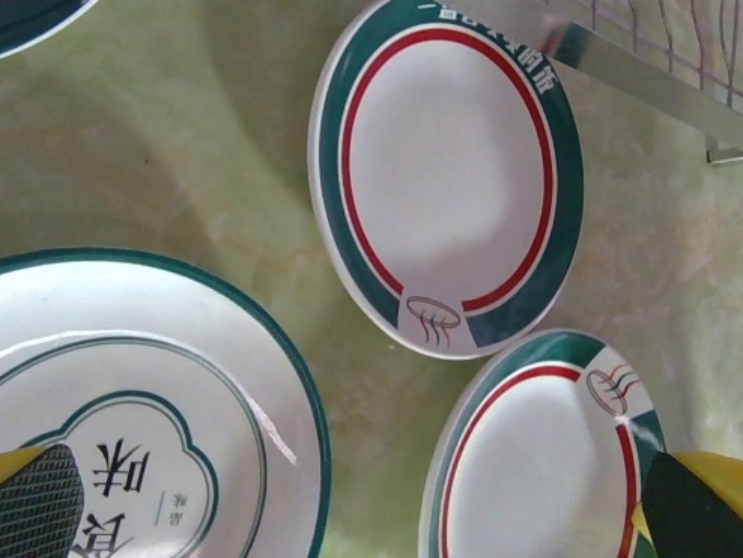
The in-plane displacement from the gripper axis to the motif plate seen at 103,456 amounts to 9 cm left and 9 cm down.
